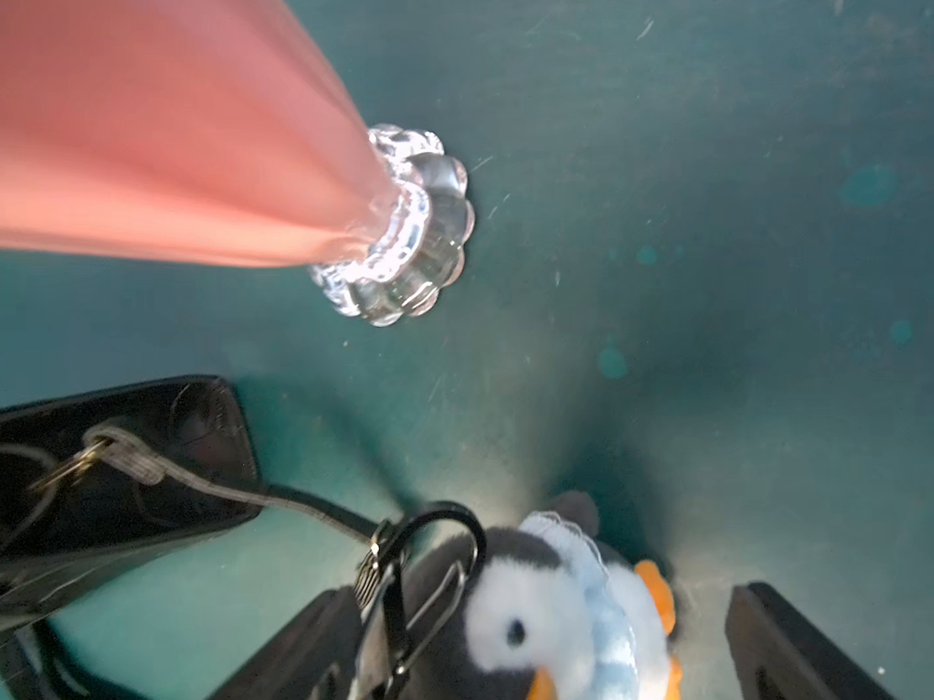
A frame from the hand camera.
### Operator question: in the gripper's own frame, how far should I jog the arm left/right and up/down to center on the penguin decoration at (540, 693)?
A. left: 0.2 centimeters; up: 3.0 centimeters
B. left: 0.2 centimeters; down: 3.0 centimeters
B

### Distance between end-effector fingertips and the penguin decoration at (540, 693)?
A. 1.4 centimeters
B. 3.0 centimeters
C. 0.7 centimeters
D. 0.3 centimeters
B

